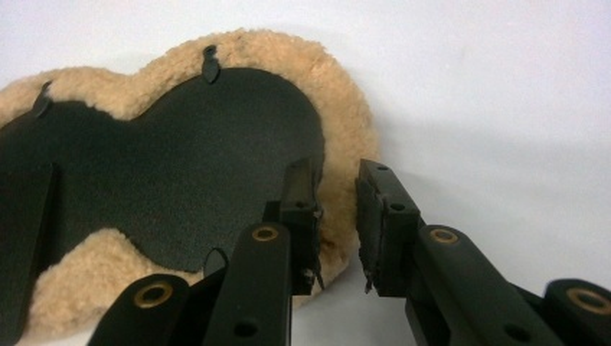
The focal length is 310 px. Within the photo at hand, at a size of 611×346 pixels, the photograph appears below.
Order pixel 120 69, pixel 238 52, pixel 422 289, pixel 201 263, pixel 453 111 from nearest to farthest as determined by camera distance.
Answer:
1. pixel 422 289
2. pixel 201 263
3. pixel 453 111
4. pixel 238 52
5. pixel 120 69

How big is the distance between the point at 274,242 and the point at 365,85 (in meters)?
0.112

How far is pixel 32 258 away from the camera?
5.06 inches

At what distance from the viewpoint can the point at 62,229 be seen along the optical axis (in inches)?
5.58

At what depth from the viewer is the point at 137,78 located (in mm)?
171

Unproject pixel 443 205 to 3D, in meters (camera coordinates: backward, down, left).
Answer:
(-0.127, 0.013, -0.056)

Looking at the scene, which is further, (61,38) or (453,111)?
(61,38)

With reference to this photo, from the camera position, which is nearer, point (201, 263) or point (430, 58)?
point (201, 263)

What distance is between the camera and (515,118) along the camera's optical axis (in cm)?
13.6

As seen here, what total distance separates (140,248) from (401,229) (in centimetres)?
10.5

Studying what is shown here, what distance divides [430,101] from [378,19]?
0.061m

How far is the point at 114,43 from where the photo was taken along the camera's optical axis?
0.208m

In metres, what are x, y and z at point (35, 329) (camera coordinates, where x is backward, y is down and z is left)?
(-0.116, 0.058, 0.100)

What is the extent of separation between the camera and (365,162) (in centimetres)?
10.4

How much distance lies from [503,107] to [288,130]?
96 millimetres

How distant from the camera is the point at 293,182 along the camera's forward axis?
0.091 metres

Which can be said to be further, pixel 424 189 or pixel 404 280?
pixel 424 189

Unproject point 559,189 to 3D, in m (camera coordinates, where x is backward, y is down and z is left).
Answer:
(-0.121, 0.007, -0.099)

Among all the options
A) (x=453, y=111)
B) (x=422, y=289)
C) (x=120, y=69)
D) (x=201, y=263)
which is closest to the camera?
(x=422, y=289)

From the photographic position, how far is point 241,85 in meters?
0.158

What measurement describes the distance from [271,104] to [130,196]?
77mm

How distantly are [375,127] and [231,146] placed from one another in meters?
0.066

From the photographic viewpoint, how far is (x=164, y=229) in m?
0.128
